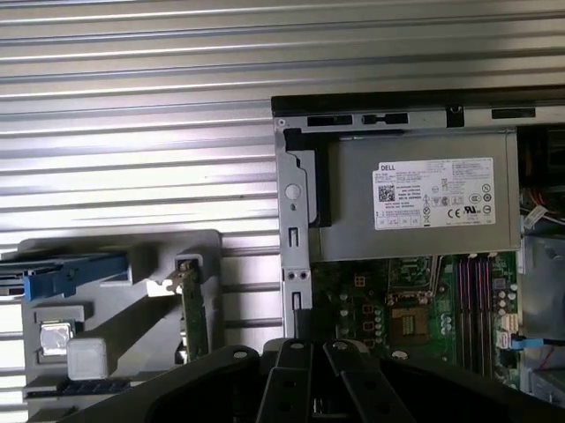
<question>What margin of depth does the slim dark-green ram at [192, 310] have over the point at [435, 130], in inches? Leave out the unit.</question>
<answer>3.9</answer>
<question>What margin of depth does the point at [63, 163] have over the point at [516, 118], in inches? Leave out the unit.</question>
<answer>6.6</answer>
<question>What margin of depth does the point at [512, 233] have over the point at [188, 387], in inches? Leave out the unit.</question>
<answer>5.1</answer>
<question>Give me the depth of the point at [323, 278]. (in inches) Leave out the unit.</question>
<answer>14.3</answer>
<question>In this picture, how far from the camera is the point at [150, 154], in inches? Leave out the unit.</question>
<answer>14.8</answer>
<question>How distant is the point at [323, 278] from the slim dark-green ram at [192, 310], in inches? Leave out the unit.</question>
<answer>5.3</answer>
